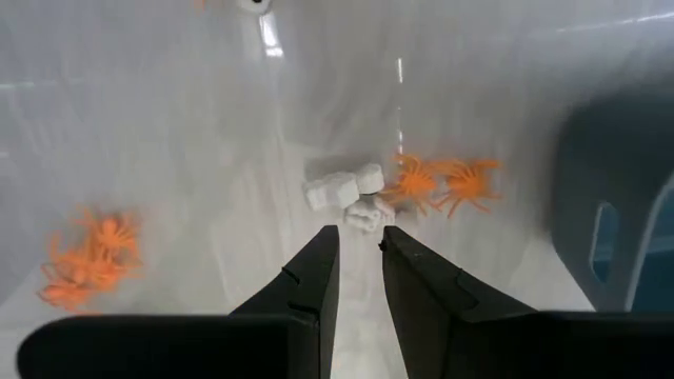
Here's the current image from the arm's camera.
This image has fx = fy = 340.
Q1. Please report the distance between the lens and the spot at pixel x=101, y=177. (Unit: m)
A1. approximately 0.156 m

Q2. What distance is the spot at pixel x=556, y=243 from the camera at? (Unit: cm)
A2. approximately 16.7 cm

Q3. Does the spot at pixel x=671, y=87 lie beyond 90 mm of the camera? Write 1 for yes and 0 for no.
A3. 1

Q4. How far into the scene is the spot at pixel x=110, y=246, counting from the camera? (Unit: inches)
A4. approximately 6.7 in

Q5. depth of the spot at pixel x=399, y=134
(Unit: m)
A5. approximately 0.150 m

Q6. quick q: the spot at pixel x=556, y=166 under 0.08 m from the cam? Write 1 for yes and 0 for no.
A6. 0

